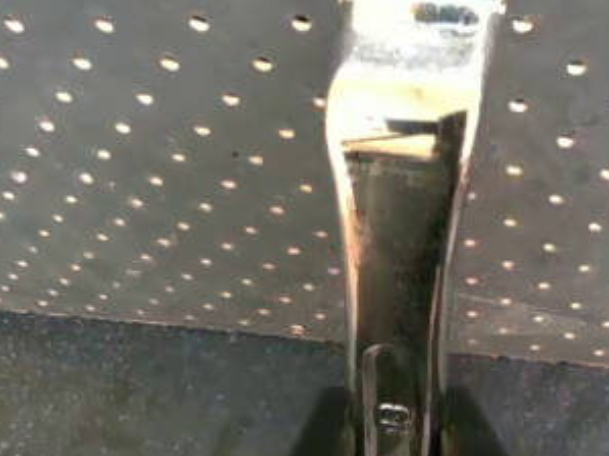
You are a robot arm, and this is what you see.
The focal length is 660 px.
What is the Euclidean distance between the surface at (47,426) and the surface at (64,345) in meters? Digits only.
Answer: 0.039
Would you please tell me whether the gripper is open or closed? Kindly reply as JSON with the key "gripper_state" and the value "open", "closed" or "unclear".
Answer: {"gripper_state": "unclear"}
Given the surface at (49,143) and the surface at (64,345), return the one farther from the camera.
Answer: surface at (64,345)
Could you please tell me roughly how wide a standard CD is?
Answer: About 12 cm across
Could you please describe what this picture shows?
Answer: A shiny, silvery metal object stands upright in front of a grey panel with rows of small holes, with a dark speckled surface below.
Find the distance between the surface at (253,448) and the pegboard seen at (47,125). (Unit: meters) Digits only.
Answer: 0.163
camera to the pegboard seen at (47,125) distance pls
(Unit: meters) Digits only.
Answer: 0.216
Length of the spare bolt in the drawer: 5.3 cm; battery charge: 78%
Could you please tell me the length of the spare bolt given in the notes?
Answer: 5.3 cm
